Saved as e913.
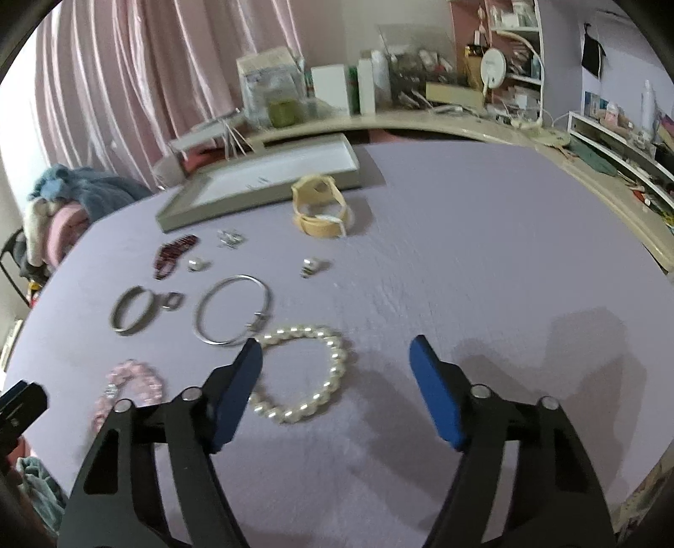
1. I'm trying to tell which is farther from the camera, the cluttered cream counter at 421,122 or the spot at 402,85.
Farther: the spot at 402,85
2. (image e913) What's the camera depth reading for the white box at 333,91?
I'd say 67.8 cm.
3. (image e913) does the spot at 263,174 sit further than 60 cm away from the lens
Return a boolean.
false
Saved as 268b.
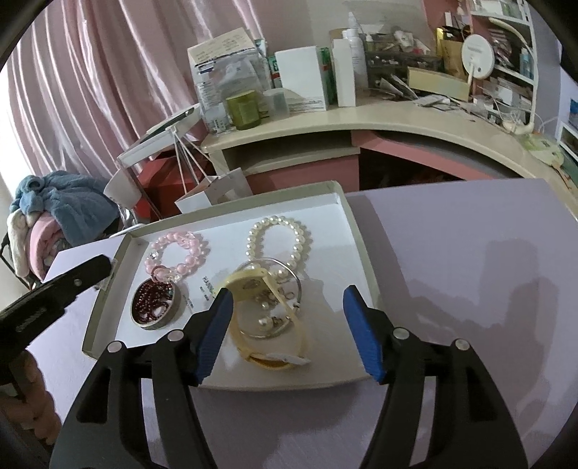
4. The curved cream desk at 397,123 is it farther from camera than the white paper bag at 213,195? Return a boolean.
false
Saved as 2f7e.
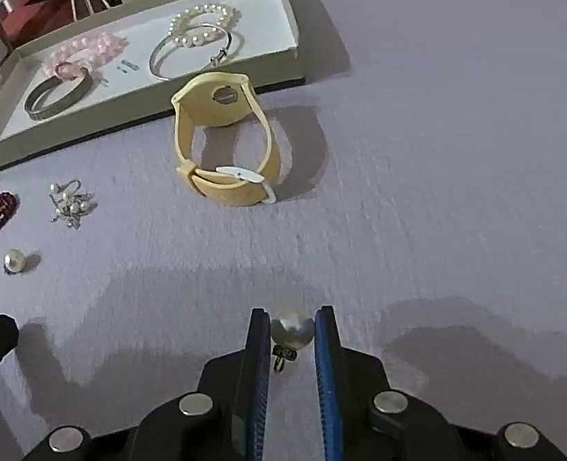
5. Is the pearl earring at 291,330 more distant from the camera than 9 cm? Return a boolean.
true
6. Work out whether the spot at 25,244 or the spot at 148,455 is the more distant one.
The spot at 25,244, I'd say.
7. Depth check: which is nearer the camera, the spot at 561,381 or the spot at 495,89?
It looks like the spot at 561,381 is nearer.
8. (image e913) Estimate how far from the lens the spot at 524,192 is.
27.0 cm, roughly.
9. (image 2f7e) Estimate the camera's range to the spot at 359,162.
That's 21.7 cm.
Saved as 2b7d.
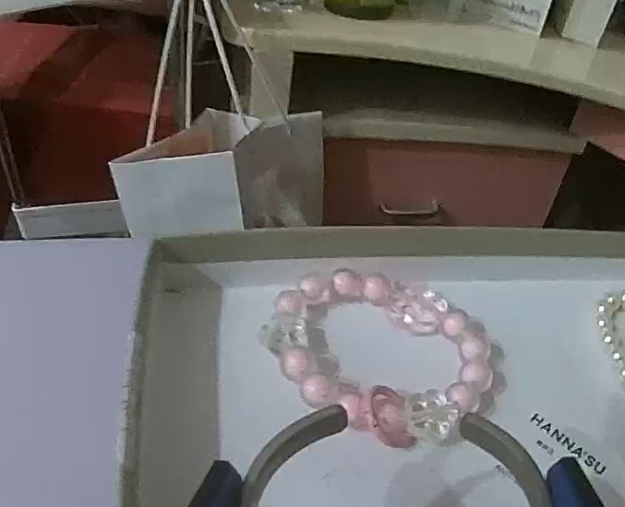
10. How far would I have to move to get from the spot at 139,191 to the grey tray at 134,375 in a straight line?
Around 33.7 cm.
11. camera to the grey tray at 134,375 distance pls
It's roughly 17.5 cm from the lens.
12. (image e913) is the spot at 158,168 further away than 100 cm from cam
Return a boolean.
false
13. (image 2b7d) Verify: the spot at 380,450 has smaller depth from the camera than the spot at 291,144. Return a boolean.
true
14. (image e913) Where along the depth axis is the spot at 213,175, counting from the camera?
Its depth is about 44.3 cm.
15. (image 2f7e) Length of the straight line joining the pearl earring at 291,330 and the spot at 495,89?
Somewhere around 21.1 cm.
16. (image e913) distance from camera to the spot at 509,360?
Maybe 13.2 cm.
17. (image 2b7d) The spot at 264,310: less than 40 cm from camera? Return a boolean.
true
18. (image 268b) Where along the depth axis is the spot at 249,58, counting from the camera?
Roughly 44.2 cm from the viewpoint.
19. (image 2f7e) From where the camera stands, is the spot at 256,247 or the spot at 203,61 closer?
The spot at 256,247 is closer to the camera.
